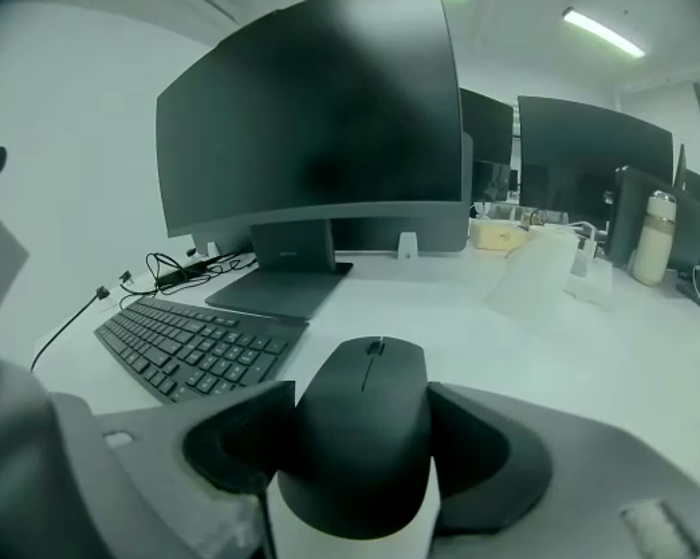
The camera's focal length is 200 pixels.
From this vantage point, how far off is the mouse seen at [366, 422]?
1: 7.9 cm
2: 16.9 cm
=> 1
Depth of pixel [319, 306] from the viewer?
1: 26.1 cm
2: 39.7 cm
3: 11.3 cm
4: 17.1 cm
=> 1
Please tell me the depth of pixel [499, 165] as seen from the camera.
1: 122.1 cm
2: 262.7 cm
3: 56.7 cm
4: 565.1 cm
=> 3
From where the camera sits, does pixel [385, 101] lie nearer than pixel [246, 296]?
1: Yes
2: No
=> 1
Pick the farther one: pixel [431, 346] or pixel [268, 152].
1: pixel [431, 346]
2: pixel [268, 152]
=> 2
